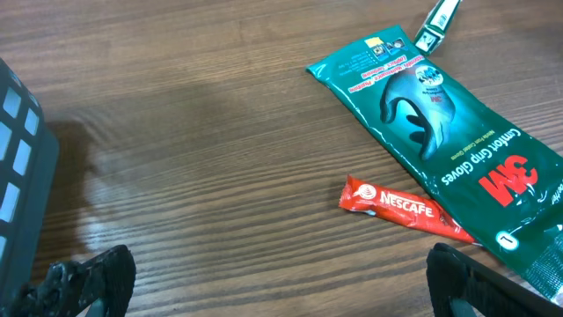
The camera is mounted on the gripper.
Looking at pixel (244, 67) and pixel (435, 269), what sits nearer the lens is pixel (435, 269).
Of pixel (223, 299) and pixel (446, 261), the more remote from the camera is pixel (223, 299).
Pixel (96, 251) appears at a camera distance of 229 mm.
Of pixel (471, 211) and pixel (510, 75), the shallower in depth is pixel (471, 211).
